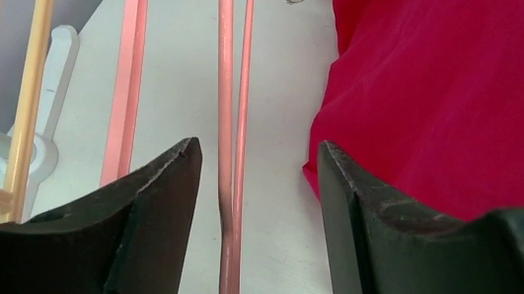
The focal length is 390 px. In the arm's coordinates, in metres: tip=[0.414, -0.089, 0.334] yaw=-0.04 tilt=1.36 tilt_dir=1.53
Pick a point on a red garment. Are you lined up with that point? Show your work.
Red garment: pixel (457, 41)
Where the gripper would land if it went straight down: (259, 248)
Offset right in the image: about 0.112 m
Offset up in the image: about 0.081 m
Image right, in the arm's axes = (cos(yaw), sin(yaw)) = (cos(-0.04), sin(-0.04)) = (0.999, -0.040)
Image up, in the arm's axes = (-sin(yaw), cos(yaw)) = (0.040, 0.999)
Move = offset right * image right + offset up * image up = 0.112 * (0.999, -0.040) + 0.081 * (0.040, 0.999) = (0.115, 0.076) m
Goal = tip + move = (0.414, -0.089) + (0.115, 0.076) = (0.529, -0.013) m
Length of the move = sqrt(0.115^2 + 0.076^2) = 0.138 m
Lined up (within 0.02 m)? 0.138 >= 0.02, so no
